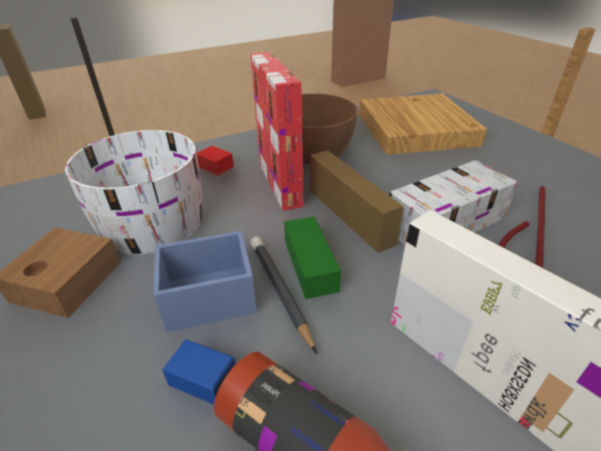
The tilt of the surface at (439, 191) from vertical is 90 degrees.
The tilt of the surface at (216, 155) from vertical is 89 degrees.
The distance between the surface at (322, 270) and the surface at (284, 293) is 3.6 cm.
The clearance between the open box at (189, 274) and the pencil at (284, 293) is 1.2 cm.
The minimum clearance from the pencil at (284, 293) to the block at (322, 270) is 0.9 cm.
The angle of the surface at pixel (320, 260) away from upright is 90 degrees.
